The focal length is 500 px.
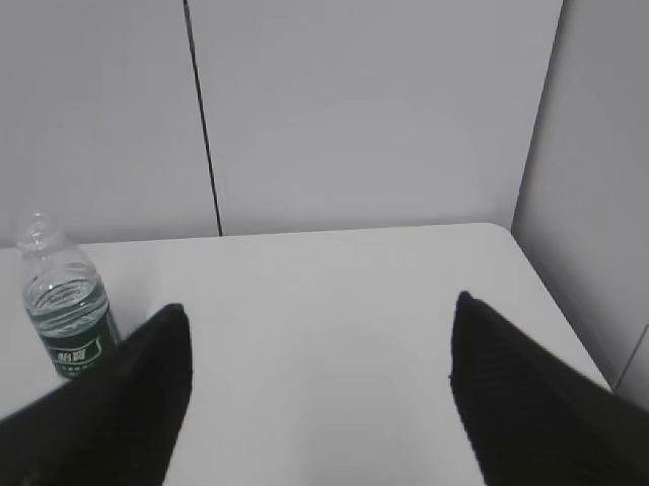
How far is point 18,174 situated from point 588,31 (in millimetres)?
663

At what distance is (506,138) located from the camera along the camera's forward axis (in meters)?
0.638

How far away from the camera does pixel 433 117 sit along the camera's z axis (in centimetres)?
61.1

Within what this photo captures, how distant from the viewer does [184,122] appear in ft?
1.908

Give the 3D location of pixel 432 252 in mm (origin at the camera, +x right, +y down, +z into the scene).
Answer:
(132, 35, 622)

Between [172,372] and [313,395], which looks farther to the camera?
[313,395]

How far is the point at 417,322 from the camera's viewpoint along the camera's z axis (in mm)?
523

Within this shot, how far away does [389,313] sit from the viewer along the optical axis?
53.3 cm

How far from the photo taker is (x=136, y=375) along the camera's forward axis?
87 millimetres

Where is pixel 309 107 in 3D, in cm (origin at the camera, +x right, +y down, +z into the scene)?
(-2.0, -13.8, 58.8)

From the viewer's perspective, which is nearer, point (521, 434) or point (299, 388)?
point (521, 434)

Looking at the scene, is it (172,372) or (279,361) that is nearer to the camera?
(172,372)

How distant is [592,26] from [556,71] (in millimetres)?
77

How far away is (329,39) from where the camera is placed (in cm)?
54.7

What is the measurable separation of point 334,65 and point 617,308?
39.4 centimetres

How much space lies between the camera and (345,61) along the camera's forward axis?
561 millimetres

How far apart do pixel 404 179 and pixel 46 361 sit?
454mm
